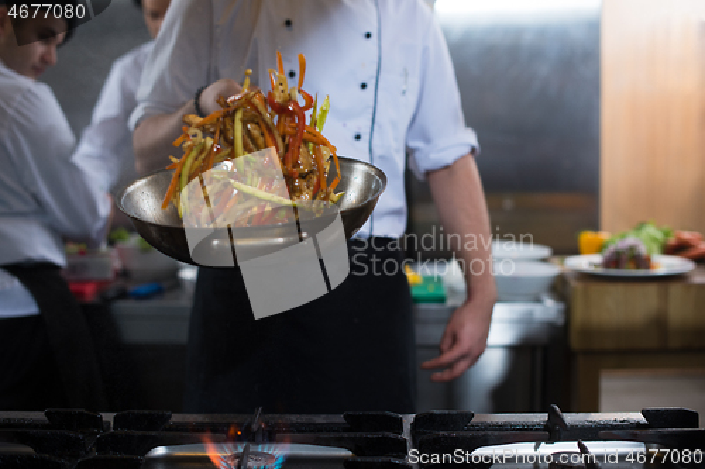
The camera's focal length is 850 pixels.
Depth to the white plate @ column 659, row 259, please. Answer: around 197.1 cm
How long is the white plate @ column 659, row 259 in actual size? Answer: around 29.5 cm
